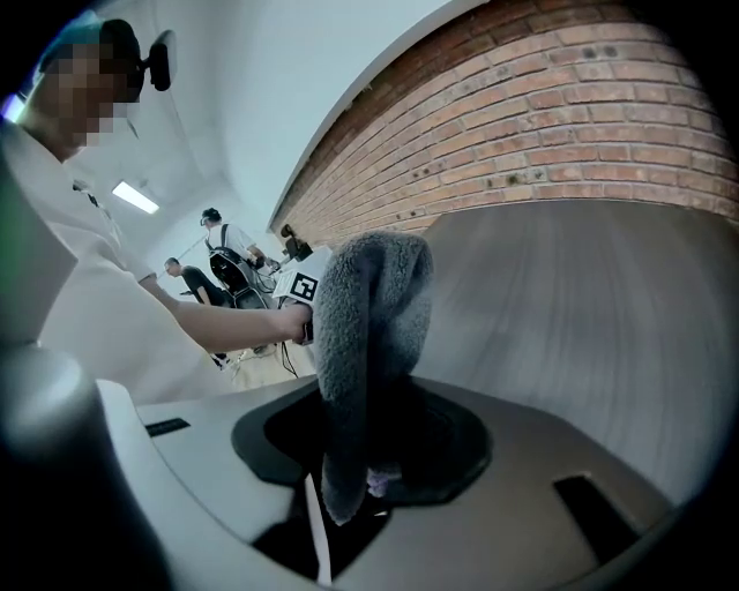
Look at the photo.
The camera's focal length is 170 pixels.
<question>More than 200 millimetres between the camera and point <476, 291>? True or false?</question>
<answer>true</answer>
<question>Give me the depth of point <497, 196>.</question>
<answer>550 millimetres</answer>
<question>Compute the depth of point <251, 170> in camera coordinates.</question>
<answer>1700 millimetres</answer>
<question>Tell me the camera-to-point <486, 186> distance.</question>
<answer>552 millimetres</answer>
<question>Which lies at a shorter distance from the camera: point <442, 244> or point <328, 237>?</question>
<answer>point <442, 244></answer>
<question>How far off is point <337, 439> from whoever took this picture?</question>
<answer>68 millimetres</answer>
